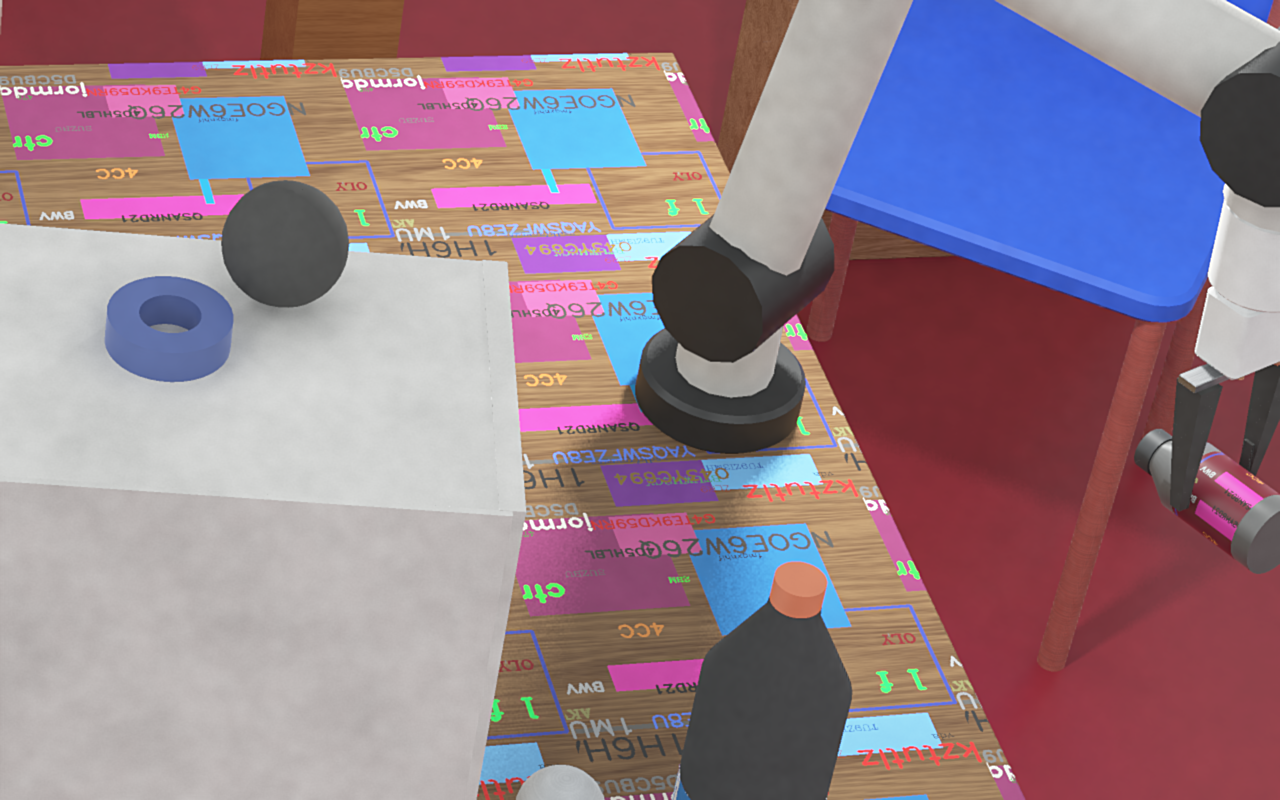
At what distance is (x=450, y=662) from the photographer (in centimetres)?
191.9

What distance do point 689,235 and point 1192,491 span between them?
0.400 meters

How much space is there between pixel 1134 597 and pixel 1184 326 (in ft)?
0.958

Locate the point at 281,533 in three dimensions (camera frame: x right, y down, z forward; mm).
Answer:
(-178, 66, 1857)

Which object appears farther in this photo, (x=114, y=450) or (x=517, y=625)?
(x=517, y=625)

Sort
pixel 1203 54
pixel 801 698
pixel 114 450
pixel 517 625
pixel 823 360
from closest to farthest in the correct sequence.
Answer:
pixel 114 450 < pixel 801 698 < pixel 1203 54 < pixel 517 625 < pixel 823 360

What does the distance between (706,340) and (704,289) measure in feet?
0.135

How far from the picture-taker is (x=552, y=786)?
90.35 inches

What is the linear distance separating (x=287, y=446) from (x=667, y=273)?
766mm

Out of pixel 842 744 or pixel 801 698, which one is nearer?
pixel 801 698

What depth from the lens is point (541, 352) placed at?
8.948ft

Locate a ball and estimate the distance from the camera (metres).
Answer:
[285, 243], 1.921 metres

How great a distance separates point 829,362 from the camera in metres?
4.009

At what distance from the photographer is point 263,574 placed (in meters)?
1.873

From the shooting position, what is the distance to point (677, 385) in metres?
2.663

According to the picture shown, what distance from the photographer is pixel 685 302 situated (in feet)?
8.572

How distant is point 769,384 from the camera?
8.794ft

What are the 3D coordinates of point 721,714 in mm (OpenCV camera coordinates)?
(46, 177, 2108)
